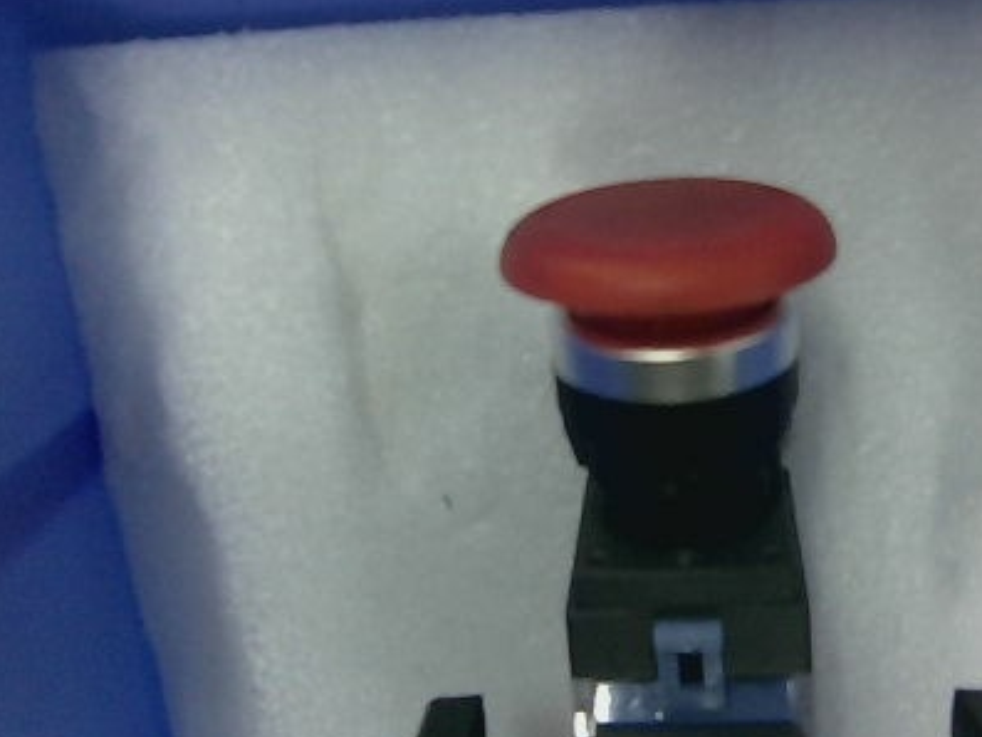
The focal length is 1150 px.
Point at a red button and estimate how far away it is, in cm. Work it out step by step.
Location: (649, 251)
Edges: (503, 270), (833, 238)
Apparent span = √((833 - 503)² + (270 - 238)²) = 332 px
True span ≈ 3.8 cm
Depth = focal length · true span / apparent span = 1150 · 3.8 / 332 = 13.2 cm
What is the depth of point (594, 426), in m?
0.13
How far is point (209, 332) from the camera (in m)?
0.16
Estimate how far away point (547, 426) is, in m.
0.17
